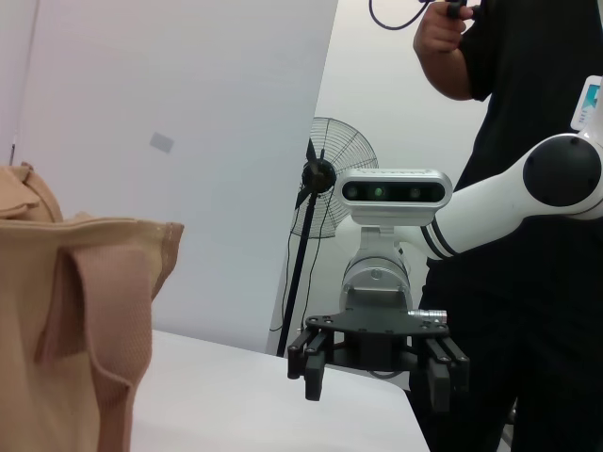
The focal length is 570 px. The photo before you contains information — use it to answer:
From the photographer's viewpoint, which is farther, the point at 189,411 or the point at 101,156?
the point at 101,156

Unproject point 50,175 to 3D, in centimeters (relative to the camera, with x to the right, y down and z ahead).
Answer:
(-35.2, -7.6, 83.3)

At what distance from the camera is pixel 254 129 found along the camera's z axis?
0.818 m

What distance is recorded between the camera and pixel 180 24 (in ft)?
2.631

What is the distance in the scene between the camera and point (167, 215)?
2.745ft

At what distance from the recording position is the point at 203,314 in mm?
851

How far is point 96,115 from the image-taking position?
32.36 inches

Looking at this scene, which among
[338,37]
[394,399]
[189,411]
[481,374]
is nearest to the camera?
[189,411]

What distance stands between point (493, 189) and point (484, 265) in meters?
0.363

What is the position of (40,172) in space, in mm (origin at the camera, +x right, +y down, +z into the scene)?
(-366, -80, 833)

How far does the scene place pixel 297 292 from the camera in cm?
280.2

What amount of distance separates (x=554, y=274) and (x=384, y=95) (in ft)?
5.945

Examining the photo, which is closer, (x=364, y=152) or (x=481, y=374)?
(x=481, y=374)

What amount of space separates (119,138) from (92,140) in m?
0.038

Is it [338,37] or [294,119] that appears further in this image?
[338,37]

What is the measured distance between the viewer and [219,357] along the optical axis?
0.772m

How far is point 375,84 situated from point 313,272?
3.072 ft

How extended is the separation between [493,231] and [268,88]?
392mm

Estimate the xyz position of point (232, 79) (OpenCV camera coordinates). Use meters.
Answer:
(-0.089, -0.210, 0.810)

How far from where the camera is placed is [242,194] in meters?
0.831

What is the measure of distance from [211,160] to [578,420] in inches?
25.24

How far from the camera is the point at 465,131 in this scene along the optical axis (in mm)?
2530

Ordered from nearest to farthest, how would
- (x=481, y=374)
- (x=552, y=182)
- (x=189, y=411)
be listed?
(x=552, y=182) < (x=189, y=411) < (x=481, y=374)
